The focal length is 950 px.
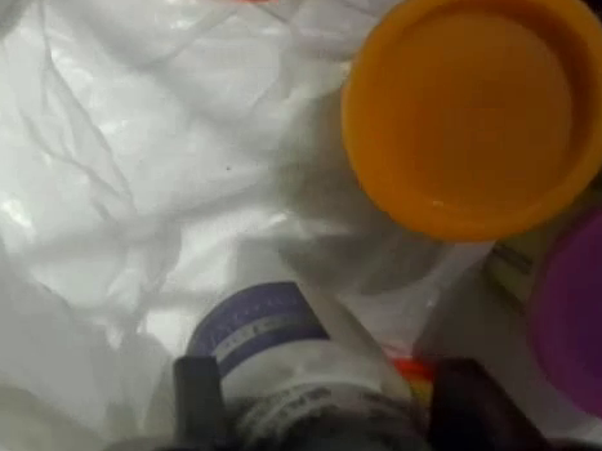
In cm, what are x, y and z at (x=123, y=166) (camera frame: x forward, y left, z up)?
(23.1, 4.4, 1.5)

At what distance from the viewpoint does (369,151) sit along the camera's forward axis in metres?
0.189

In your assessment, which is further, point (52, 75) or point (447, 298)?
point (447, 298)

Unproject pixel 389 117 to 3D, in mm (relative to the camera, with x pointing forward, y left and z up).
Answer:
(189, -16, 21)

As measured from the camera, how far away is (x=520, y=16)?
0.186 m

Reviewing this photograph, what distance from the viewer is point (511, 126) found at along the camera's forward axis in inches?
7.56

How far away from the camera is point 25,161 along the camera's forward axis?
22.7 cm

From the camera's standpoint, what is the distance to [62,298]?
0.233 meters

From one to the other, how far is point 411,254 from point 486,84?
0.229 ft

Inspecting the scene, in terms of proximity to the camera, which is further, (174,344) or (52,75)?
(174,344)

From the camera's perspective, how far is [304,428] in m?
0.155

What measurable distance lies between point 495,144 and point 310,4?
0.210 ft

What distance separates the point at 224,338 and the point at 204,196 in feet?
0.182

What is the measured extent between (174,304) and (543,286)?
0.298 feet

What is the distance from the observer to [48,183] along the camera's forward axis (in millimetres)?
228

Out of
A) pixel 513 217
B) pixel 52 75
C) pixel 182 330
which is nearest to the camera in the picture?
pixel 513 217

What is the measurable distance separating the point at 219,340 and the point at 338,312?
0.085 ft

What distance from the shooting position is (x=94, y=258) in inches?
9.18

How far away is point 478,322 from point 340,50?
0.081 meters

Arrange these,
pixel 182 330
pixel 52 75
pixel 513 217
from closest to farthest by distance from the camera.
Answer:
pixel 513 217 < pixel 52 75 < pixel 182 330

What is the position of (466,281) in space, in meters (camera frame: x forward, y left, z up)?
(0.255, -0.042, -0.015)

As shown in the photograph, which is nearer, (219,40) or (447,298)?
(219,40)

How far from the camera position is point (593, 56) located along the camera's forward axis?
0.600 feet
